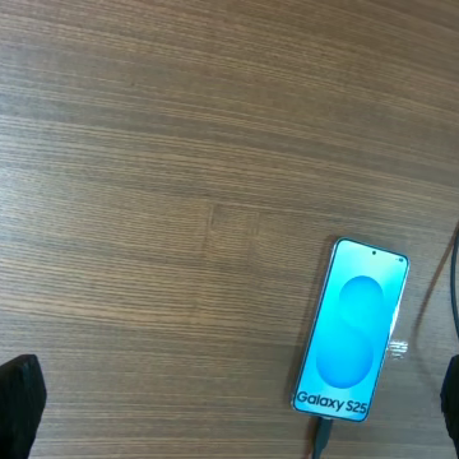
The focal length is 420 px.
* **approx. length of the phone at (365, 282):** 14 centimetres.
* **depth reading for the phone at (365, 282):** 34 centimetres.
